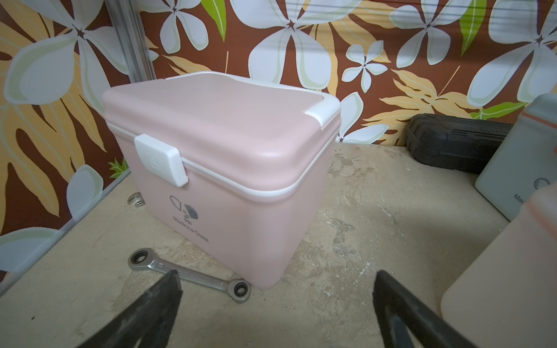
the wrench side relative to gripper (left/right) ... Left
fingertips to the wrench along approach axis ... 3 in
